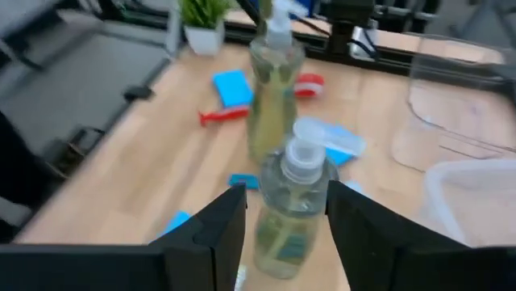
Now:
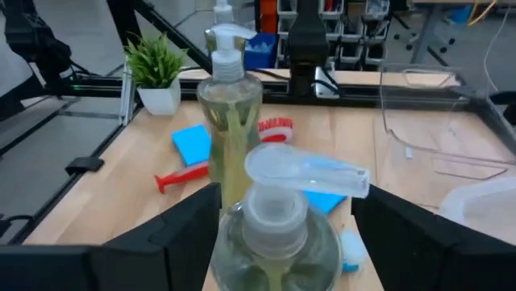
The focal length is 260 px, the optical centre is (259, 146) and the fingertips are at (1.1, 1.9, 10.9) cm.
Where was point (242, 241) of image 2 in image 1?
[280, 170]
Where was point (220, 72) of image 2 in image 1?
[272, 38]
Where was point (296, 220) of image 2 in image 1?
[316, 163]
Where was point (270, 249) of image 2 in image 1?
[298, 180]
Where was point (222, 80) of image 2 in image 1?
[273, 45]
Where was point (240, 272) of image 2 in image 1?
[277, 190]
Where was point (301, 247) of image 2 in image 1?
[315, 180]
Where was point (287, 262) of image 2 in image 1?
[305, 187]
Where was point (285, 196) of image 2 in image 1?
[313, 146]
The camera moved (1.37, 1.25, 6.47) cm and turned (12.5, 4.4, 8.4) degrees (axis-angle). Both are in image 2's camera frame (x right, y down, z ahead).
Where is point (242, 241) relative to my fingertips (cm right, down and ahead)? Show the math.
In image 1: (280, 170)
Lens distortion: small
Corrected for the turn = (280, 170) rotated by (-12.5, -4.4, -8.4) degrees = (268, 227)
Disparity in x = 268 - 242 = 26 px
Pixels from centre = 268 - 259 = 9 px
Depth = (focal length * move right - pixels from centre * move ahead) / disparity = (260 * 1.37 - 9 * 6.47) / 26 = (356.2 - 58.23) / 26 = 297.97 / 26 = 11.5 cm
Right of the camera = (x - centre x) * depth / focal length = (242 - 259) * 11.5 / 260 = -0.8 cm
Down from the camera = (y - centre y) * depth / focal length = (241 - 146) * 11.5 / 260 = 4.2 cm
Offset = (right, down, depth) - fingertips = (-0.8, 4.2, 11.5) - (1.1, 1.9, 10.9) = (-1.9, 2.3, 0.6) cm
If I closed now, would that point be between the fingertips? no
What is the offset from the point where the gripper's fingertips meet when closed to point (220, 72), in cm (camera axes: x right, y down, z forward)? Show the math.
In image 1: (272, 38)
Lens distortion: small
Corrected for the turn = (272, 38) rotated by (-12.5, -4.4, -8.4) degrees = (241, 100)
Disparity in y = 100 - 72 = 28 px
Pixels from centre = 100 - 146 = -46 px
Depth = (focal length * move down - pixels from centre * move ahead) / disparity = (260 * 1.25 - (-46) * 6.47) / 28 = (325 - (-297.62)) / 28 = 622.62 / 28 = 22.2 cm
Right of the camera = (x - centre x) * depth / focal length = (220 - 259) * 22.2 / 260 = -3.3 cm
Down from the camera = (y - centre y) * depth / focal length = (72 - 146) * 22.2 / 260 = -6.3 cm
Offset = (right, down, depth) - fingertips = (-3.3, -6.3, 22.2) - (1.1, 1.9, 10.9) = (-4.4, -8.2, 11.3) cm
If I closed now, would that point be between the fingertips? no
